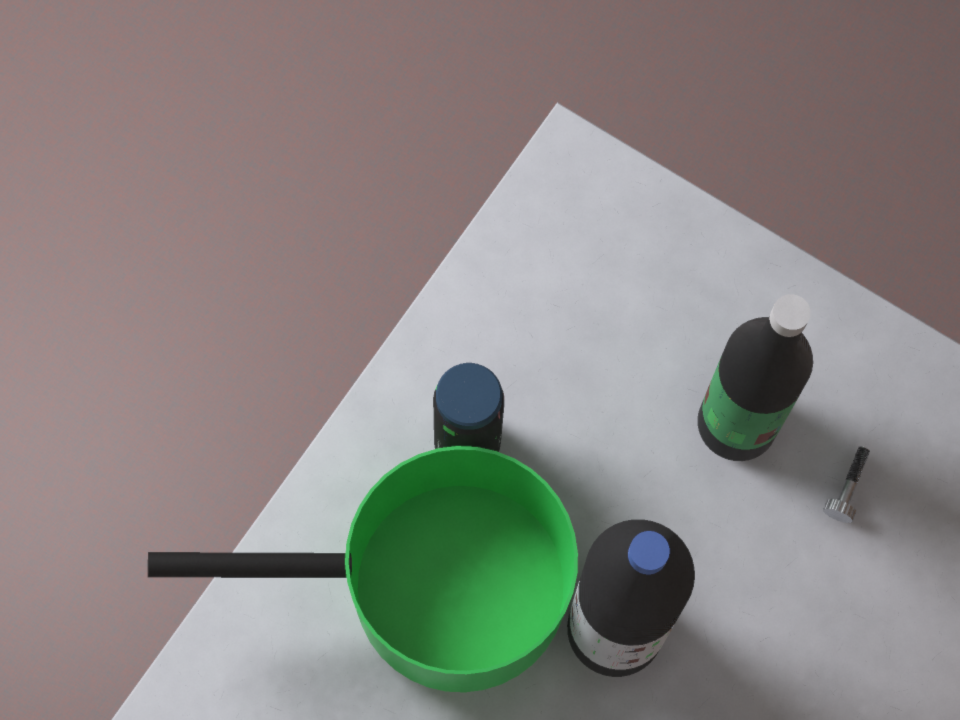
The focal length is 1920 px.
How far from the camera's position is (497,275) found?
1.853 m

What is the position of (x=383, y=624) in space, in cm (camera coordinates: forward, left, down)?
(173.7, 8.7, 24.0)

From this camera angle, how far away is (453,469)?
5.678 ft

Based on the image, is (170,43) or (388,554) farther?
(170,43)

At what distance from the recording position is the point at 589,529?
69.80 inches

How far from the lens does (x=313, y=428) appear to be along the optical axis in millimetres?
2577

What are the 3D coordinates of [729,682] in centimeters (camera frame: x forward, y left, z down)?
(172.9, -22.5, 29.1)

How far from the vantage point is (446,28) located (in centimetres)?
277.5

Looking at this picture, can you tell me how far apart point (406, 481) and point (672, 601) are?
1.046ft

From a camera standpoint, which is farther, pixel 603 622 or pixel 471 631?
pixel 471 631

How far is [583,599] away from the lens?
1.559 m

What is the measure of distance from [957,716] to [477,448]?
49.7cm

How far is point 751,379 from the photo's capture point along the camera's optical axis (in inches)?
63.32

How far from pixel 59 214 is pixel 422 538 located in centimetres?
111.5

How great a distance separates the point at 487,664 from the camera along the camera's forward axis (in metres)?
1.727

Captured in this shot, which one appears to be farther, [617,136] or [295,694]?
[617,136]

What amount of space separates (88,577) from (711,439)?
1.051m
